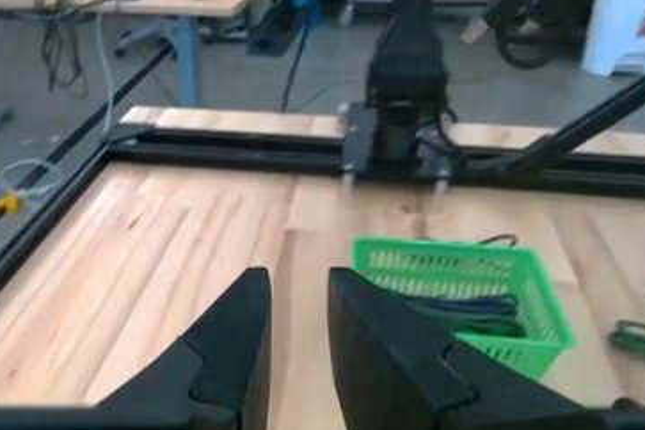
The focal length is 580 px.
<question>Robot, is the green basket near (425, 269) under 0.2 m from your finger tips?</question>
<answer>no</answer>
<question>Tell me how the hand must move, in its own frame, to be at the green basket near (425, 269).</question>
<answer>right: 0.140 m, then down: 0.172 m, then forward: 0.350 m</answer>
